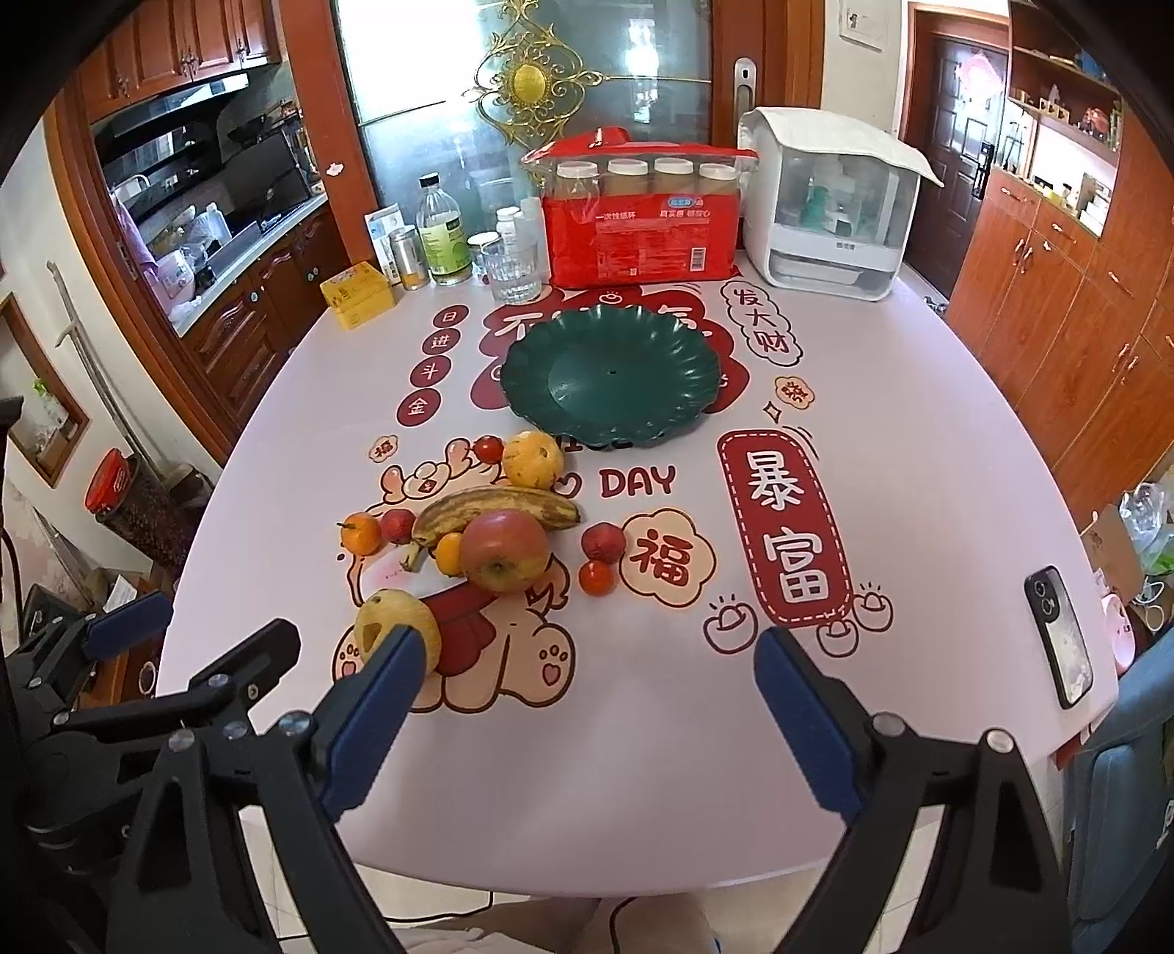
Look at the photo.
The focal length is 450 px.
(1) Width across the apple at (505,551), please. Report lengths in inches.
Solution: 2.8in
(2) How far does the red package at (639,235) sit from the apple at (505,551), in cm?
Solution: 48.9cm
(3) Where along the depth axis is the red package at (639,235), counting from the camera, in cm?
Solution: 54.7cm
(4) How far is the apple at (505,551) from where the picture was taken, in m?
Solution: 0.316m
